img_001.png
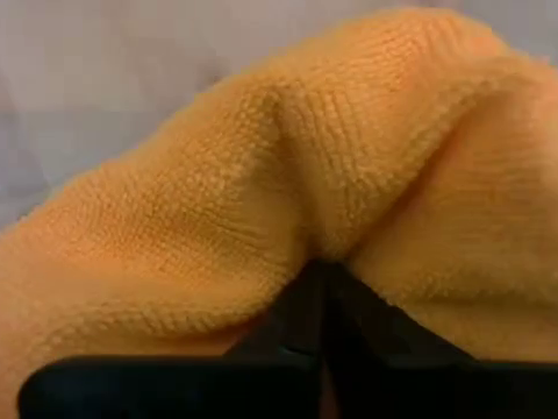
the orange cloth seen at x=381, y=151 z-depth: 9 cm
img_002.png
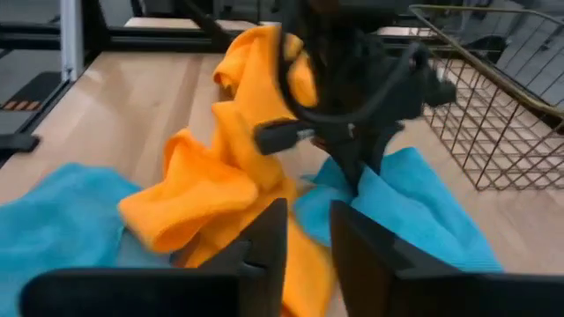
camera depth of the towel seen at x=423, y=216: 24 cm
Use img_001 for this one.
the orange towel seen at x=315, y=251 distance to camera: 10 cm
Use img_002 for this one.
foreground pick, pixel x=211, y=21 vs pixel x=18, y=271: pixel x=18, y=271
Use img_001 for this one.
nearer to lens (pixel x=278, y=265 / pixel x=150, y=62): pixel x=278, y=265
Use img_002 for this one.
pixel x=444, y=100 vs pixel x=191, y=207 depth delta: 4 cm
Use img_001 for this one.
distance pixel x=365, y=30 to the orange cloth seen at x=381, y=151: 3 cm
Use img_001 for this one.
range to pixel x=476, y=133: 8 cm
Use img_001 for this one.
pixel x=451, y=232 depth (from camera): 9 cm
